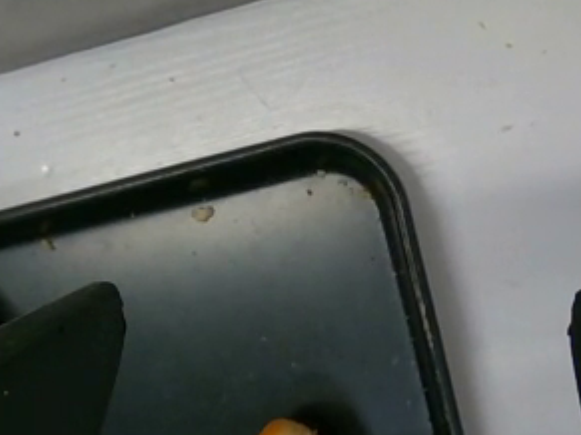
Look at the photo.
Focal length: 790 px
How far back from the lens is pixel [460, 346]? 12.9 inches
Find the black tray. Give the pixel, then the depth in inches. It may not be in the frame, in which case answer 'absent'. [406, 250], 12.2 inches
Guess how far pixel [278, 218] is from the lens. 13.5 inches
